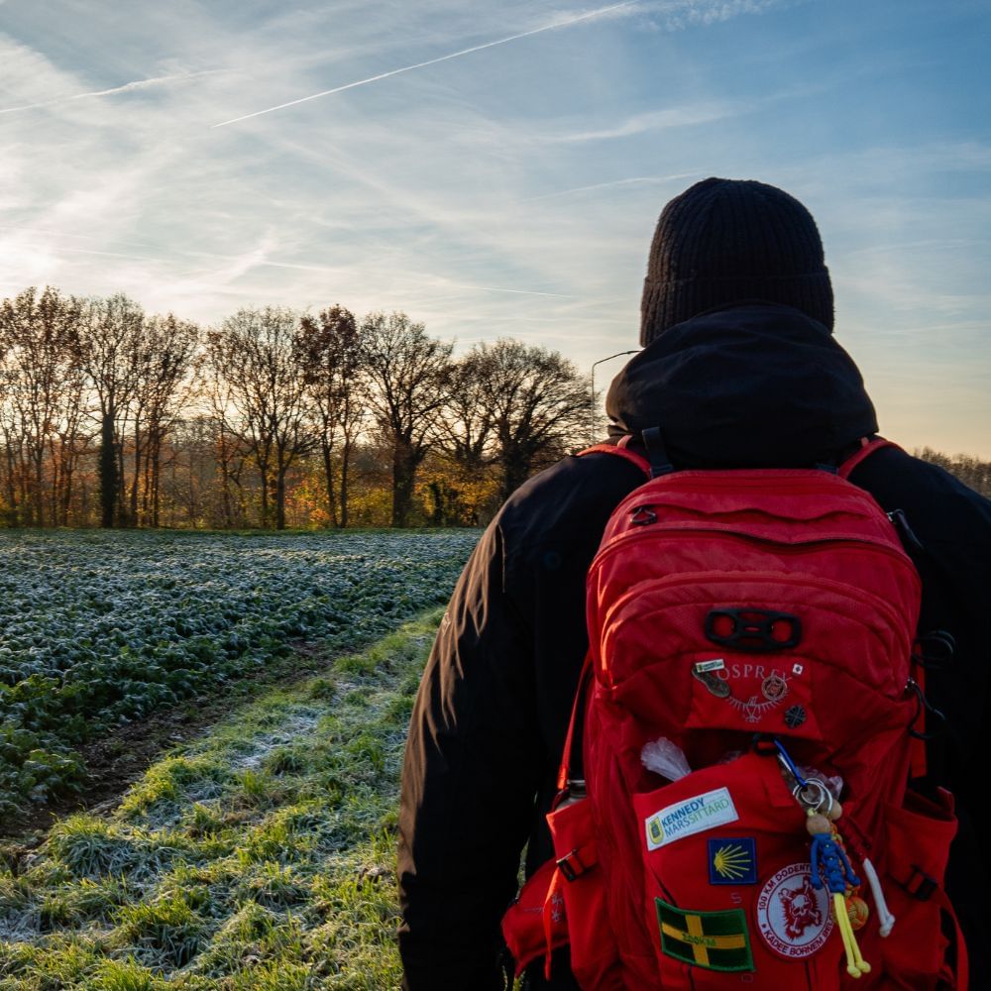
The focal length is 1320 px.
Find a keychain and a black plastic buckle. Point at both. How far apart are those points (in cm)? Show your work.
Keychain: pixel (829, 858), depth ~ 105.5 cm
Black plastic buckle: pixel (753, 629), depth ~ 105.7 cm
Offset in the image plane ~ 19.3 cm
Depth offset = 105.7 - 105.5 = 0.2 cm
Distance = sqrt(offset in the image plane**2 + depth offset**2) = sqrt(19.3**2 + 0.2**2) = 19.3 cm
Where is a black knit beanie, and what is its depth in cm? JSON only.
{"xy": [733, 256], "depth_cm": 133.4}
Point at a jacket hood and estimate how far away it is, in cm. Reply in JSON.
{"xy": [744, 390], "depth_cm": 113.0}
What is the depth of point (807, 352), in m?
1.161
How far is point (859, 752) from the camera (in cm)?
108.2
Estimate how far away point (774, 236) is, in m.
1.335
